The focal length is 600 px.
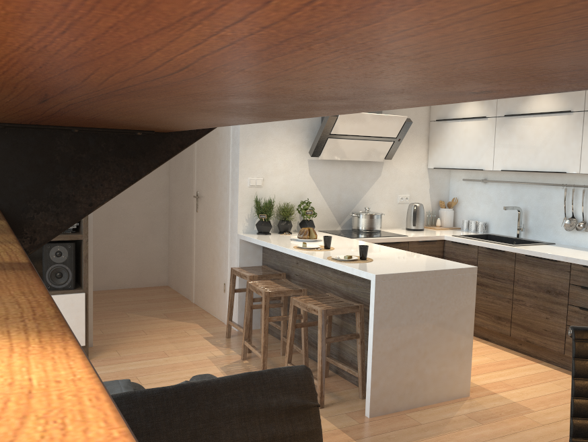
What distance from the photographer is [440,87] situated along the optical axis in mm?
326

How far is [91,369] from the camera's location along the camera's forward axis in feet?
0.75

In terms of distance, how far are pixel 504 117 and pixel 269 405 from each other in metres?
4.48

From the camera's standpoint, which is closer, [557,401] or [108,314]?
[557,401]

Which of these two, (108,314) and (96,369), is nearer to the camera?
(96,369)

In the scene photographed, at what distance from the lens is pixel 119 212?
6.60 m

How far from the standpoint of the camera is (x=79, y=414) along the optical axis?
187 millimetres

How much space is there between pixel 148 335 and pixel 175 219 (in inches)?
76.9

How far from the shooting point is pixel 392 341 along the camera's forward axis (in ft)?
11.5

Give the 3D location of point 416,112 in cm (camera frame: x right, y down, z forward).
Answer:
(121, -107, 593)

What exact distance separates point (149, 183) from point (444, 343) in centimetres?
413

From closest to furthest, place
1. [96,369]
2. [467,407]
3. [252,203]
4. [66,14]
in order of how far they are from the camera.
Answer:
[66,14] → [467,407] → [96,369] → [252,203]

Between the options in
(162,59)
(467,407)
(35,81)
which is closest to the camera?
(162,59)

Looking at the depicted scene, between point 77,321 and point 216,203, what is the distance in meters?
1.78

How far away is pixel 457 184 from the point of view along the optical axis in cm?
614

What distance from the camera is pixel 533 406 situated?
3740mm

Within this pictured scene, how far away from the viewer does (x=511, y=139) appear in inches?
202

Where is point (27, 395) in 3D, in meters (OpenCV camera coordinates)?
(-0.09, 0.06, 0.20)

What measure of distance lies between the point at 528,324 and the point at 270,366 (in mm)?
2056

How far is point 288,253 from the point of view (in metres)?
4.32

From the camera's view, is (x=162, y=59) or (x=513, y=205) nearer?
(x=162, y=59)

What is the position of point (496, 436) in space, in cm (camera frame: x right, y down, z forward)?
(112, 119, 331)

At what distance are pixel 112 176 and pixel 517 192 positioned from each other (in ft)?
16.7
